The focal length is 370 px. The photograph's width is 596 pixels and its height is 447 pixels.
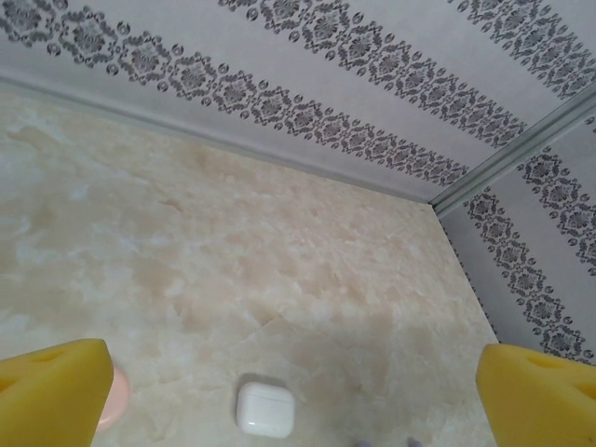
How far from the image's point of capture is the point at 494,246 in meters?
0.77

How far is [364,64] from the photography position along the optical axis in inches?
20.07

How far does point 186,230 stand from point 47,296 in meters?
0.15

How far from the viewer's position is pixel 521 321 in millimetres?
706

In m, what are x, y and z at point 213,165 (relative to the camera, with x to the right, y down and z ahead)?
(-0.107, -0.084, 0.504)

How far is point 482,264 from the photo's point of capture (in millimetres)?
782

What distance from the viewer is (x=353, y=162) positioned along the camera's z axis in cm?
68.7

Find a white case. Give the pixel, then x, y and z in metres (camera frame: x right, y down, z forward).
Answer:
[265, 408], at (-0.024, 0.169, 0.340)

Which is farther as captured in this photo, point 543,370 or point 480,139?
point 480,139

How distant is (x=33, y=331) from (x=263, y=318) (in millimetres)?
215

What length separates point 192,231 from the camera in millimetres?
426

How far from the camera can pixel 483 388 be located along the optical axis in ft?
0.29

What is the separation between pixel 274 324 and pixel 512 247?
571mm

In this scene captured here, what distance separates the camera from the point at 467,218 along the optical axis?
0.83m

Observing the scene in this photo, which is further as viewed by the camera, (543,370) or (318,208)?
(318,208)

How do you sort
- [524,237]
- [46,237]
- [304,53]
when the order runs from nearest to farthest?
[46,237] → [304,53] → [524,237]

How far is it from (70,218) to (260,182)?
25.7 centimetres

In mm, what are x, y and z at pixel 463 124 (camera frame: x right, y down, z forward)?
(313, -187, 665)
